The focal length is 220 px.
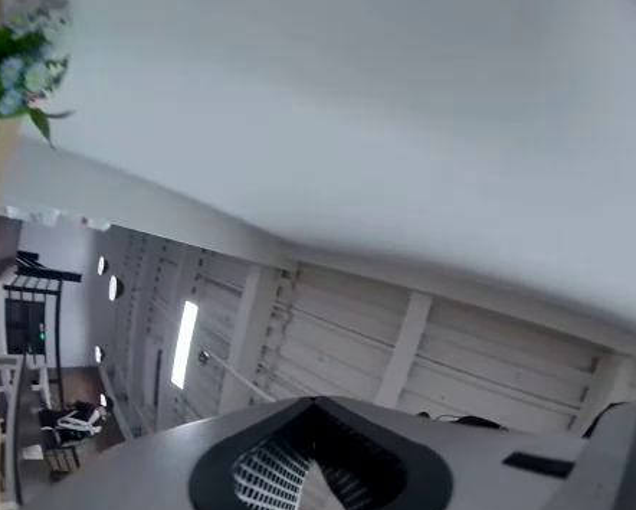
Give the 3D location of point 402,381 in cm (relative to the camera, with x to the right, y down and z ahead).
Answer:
(62.0, 88.5, 134.2)

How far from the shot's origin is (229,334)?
2659 millimetres

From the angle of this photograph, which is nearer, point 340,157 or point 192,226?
point 340,157

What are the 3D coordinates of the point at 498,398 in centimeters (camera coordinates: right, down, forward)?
(143.1, 104.1, 117.7)

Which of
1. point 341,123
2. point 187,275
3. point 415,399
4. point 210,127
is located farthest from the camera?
point 187,275

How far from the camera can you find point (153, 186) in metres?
1.030

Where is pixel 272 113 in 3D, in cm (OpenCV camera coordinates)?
(-8.1, -26.9, 37.8)

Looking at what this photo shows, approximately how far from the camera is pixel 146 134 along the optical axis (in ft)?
1.635

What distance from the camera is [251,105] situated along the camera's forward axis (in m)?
0.364

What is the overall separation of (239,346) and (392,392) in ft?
5.223

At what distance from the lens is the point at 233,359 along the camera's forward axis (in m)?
2.092

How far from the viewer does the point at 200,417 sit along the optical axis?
99.68 inches

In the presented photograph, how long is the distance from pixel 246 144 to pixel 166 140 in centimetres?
26.7

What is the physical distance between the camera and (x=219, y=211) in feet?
4.547

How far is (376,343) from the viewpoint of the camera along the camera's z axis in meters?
1.786

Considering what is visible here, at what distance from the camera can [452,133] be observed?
0.300 m

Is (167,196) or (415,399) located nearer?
(167,196)

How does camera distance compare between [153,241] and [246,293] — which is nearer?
[246,293]

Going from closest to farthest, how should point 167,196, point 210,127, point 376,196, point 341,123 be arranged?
point 341,123 < point 210,127 < point 376,196 < point 167,196

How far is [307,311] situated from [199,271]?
2250 mm

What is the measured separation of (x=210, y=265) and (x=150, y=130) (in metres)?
3.069

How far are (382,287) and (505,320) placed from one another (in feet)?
3.476

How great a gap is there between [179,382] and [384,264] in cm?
281.4
